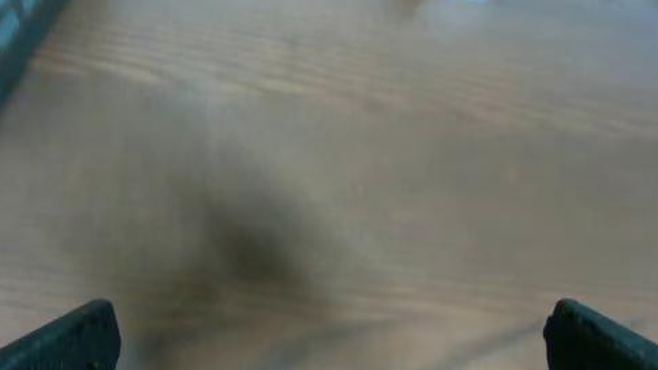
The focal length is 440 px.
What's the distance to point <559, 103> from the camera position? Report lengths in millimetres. About 453 mm
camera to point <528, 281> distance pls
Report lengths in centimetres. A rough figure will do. About 33 cm
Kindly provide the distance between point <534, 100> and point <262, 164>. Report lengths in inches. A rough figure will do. About 11 in
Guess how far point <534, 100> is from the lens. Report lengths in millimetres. About 447 mm
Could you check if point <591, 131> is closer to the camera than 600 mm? Yes
